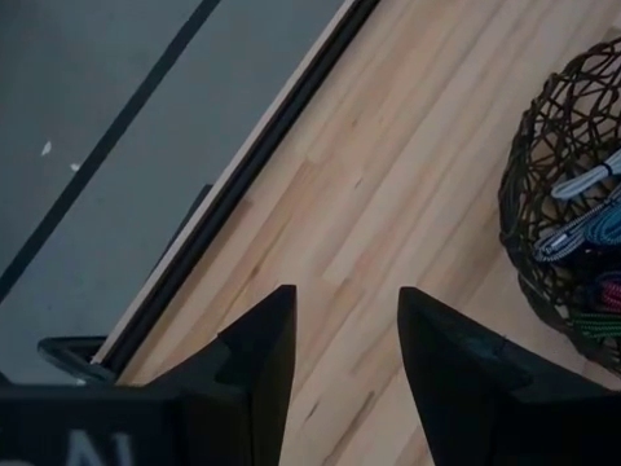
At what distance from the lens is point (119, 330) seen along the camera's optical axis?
47.5 centimetres

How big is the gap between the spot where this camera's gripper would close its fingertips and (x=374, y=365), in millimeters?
336

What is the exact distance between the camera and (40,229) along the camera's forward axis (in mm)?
1612

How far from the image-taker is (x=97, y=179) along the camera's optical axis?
5.289 feet

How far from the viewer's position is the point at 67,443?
3.5 cm

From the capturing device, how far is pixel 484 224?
0.431 meters

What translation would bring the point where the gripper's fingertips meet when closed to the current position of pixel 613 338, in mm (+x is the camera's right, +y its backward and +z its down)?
(244, -236, 69)

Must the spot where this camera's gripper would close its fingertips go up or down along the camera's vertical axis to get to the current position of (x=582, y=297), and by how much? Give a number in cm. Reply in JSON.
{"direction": "down", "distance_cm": 3.7}

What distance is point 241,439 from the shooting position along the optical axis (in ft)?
0.178

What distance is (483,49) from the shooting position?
18.89 inches

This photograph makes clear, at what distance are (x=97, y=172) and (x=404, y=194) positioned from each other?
1.497 m

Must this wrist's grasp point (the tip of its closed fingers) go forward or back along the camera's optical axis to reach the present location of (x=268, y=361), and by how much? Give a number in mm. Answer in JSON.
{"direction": "back", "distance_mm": 40}

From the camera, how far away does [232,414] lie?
0.052 metres

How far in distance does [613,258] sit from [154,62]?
175.2cm

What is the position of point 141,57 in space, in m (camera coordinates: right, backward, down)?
(-0.688, -1.713, -0.715)

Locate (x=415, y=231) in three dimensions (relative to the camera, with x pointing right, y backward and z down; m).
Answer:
(0.112, -0.445, -0.002)

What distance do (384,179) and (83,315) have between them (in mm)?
1391

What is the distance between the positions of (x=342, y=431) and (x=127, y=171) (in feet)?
4.751

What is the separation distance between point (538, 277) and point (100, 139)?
1.693 metres

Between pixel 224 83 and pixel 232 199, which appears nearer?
pixel 232 199

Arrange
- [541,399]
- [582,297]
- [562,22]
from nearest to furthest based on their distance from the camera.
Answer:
[541,399]
[582,297]
[562,22]

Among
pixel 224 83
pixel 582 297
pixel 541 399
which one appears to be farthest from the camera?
pixel 224 83

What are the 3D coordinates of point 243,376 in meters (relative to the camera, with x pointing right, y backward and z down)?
(-0.010, -0.062, 0.021)

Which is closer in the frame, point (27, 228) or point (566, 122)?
point (566, 122)

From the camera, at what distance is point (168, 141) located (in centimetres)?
158.3

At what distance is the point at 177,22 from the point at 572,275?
179.3 centimetres

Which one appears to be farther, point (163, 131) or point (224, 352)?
point (163, 131)
